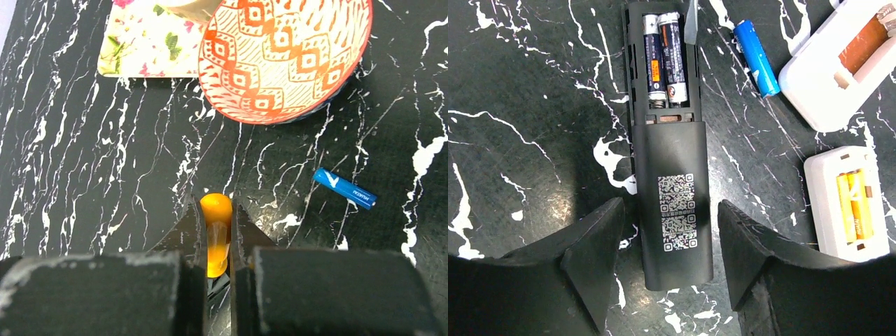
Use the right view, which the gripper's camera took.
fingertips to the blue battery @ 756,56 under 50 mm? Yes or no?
No

